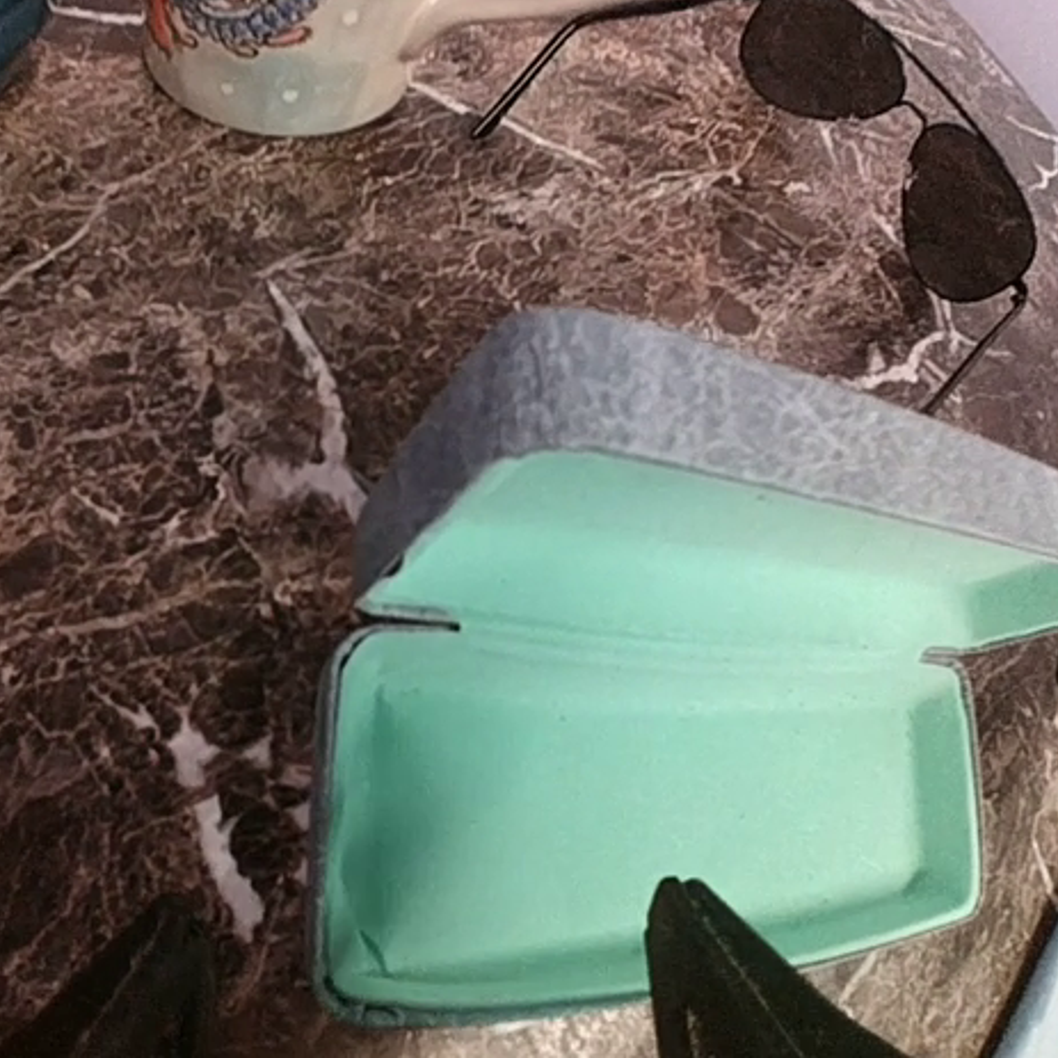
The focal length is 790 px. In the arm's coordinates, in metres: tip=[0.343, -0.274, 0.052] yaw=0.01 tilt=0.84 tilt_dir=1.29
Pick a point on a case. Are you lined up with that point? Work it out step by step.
Case: pixel (679, 579)
Where the gripper would land, going straight down: (371, 900)
Error right in the picture ≈ 0.047 m
Error up in the picture ≈ 0.053 m
Picture right, in the arm's axes = (cos(yaw), sin(yaw)) = (cos(0.01), sin(0.01)) = (1.000, 0.010)
Picture up, in the arm's axes = (-sin(yaw), cos(yaw)) = (-0.010, 1.000)
Move = error right × picture right + error up × picture up = 0.047 × (1.000, 0.010) + 0.053 × (-0.010, 1.000) = (0.046, 0.053) m
Target = tip + move = (0.343, -0.274) + (0.046, 0.053) = (0.389, -0.221) m
Distance to move = √(0.046² + 0.053²) = 0.070 m
Lined up (within 0.02 m)? 0.070 ≥ 0.02, so no
